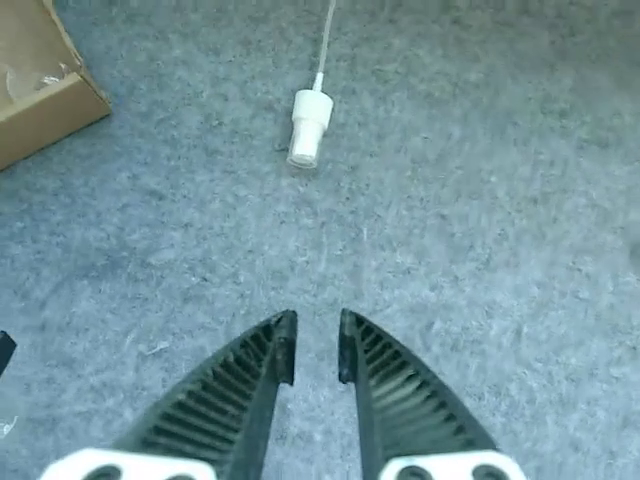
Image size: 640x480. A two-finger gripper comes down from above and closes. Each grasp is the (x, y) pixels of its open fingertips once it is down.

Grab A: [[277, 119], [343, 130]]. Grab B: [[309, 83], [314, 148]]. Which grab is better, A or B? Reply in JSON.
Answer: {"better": "A", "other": "finger_hits_object"}

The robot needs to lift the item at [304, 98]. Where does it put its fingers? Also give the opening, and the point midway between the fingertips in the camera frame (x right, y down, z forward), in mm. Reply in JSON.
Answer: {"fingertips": [[273, 129], [345, 139]], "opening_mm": 44, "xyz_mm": [-13, -64, 272]}

